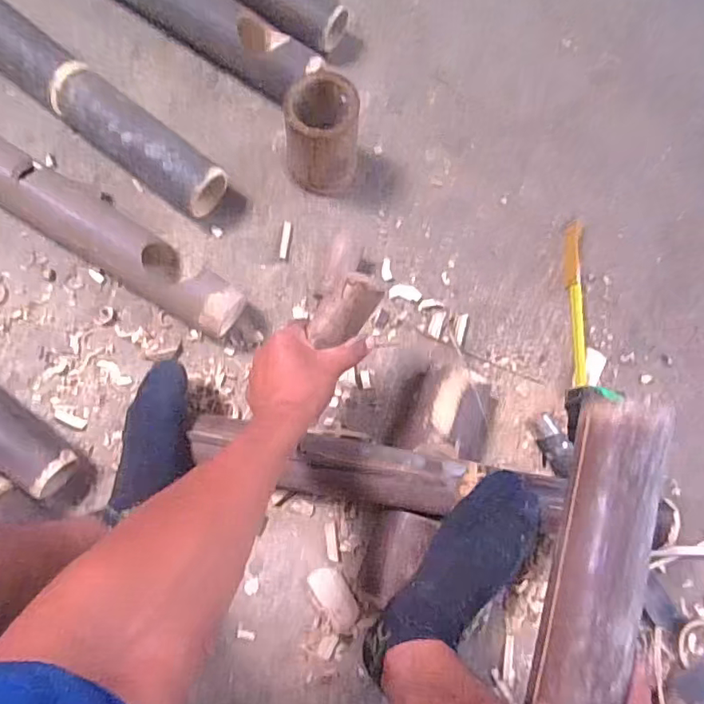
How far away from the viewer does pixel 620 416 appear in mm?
458

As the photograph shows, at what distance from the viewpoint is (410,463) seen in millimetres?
551

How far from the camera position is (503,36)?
32.34 inches

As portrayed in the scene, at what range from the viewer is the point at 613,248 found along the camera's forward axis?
2.509 ft

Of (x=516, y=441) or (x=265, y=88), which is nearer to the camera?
(x=516, y=441)

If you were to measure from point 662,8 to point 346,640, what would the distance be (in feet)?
3.341

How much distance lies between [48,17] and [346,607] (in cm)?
81.6

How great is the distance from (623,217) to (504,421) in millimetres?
349

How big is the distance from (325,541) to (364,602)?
79 mm

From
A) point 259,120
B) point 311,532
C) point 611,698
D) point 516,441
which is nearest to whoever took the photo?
point 611,698

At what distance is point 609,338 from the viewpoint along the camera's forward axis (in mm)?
727

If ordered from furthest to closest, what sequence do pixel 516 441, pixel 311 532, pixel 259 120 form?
pixel 259 120 → pixel 516 441 → pixel 311 532

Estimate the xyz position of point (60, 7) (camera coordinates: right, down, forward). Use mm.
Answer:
(-383, -446, 721)

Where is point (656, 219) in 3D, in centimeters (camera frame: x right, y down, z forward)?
(43.0, -18.4, 78.9)

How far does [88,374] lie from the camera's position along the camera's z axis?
0.613 metres

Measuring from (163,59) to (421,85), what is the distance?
35.3 centimetres

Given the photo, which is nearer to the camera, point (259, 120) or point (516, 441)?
point (516, 441)

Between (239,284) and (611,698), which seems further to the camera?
(239,284)

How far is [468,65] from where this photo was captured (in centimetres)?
79.9

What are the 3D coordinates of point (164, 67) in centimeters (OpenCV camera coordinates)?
(-25.0, -37.5, 73.2)

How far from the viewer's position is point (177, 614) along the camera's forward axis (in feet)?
0.893

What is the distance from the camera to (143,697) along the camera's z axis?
9.49 inches

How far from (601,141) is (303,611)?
2.453ft
